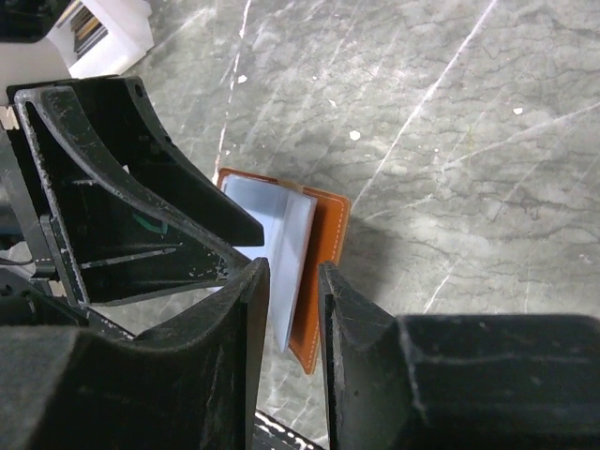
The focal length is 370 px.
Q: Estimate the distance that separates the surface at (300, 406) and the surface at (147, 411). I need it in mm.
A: 254 millimeters
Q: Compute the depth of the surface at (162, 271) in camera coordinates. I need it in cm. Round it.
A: 18 centimeters
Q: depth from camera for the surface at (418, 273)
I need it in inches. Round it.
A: 9 inches
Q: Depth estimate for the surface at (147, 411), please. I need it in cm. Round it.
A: 5 centimeters
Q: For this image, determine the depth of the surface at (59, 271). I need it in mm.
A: 167 millimeters
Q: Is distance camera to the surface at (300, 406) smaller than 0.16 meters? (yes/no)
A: no
